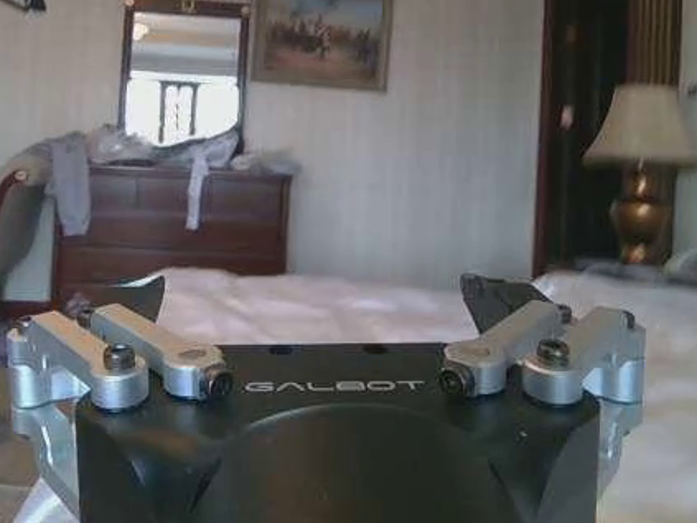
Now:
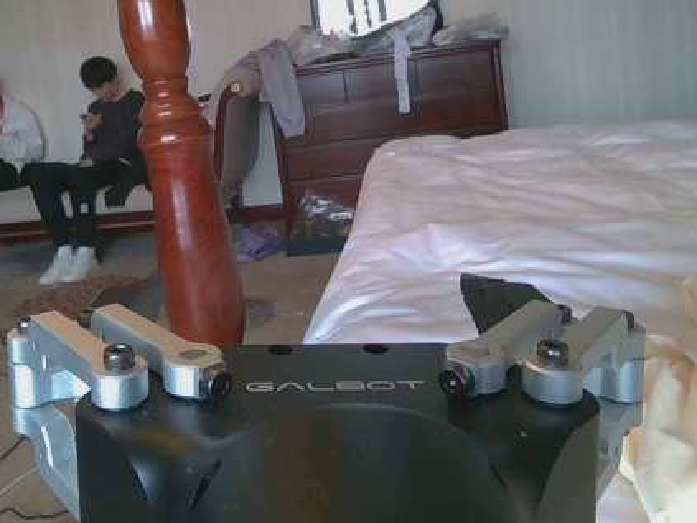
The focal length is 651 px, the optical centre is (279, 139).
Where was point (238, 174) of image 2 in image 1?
[5, 263]
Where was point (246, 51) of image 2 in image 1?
[41, 137]
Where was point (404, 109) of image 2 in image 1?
[191, 226]
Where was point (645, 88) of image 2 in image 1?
[408, 240]
